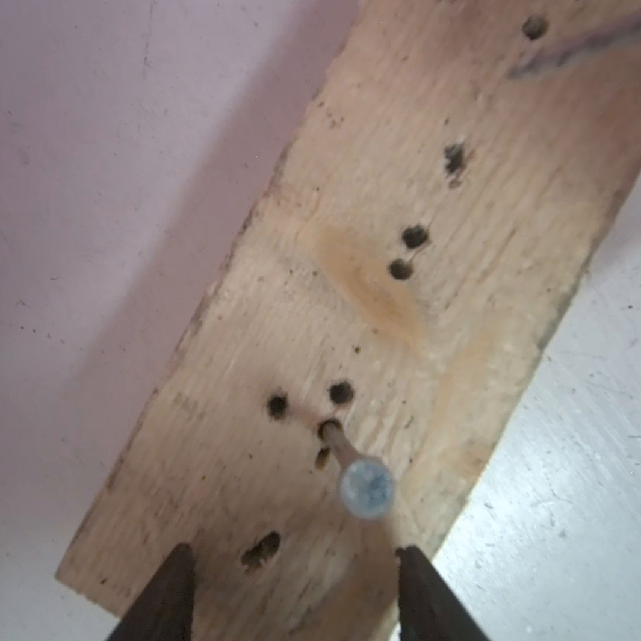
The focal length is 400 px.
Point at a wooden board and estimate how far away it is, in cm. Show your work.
Location: (305, 319)
Edges: (244, 224), (528, 379)
Size in the image = √((528 − 244)² + (379 − 224)²) = 324 px
Physical size ≈ 7.9 cm
Depth = focal length × physical size ÷ size in the image = 400 × 7.9 ÷ 324 = 9.8 cm
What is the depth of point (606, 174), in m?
0.100
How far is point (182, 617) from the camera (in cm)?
8.4
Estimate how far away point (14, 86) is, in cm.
13.6
